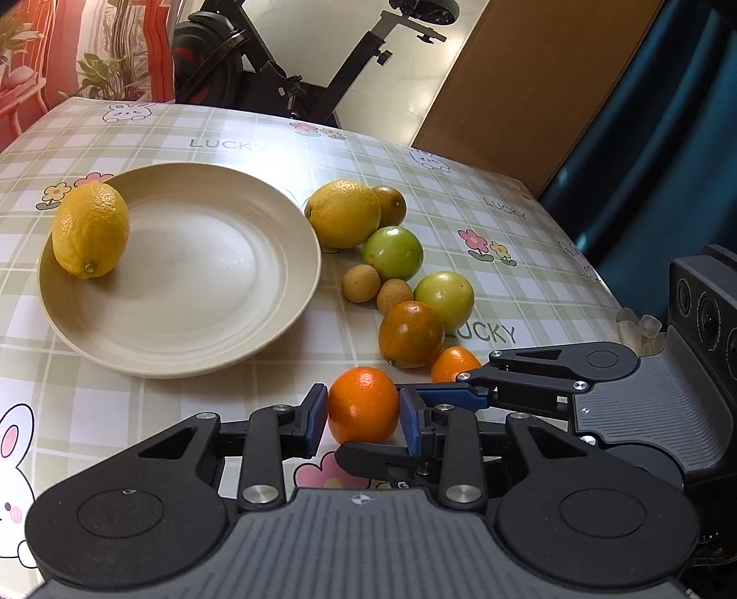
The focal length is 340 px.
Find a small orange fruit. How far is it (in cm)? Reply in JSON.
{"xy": [410, 331], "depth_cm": 20.6}
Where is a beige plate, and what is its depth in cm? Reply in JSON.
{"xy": [219, 267], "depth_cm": 21.9}
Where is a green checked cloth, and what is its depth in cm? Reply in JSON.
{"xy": [477, 223], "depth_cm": 41.3}
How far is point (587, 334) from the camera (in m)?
0.348
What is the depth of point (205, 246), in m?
0.225
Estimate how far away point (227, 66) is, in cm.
85.6
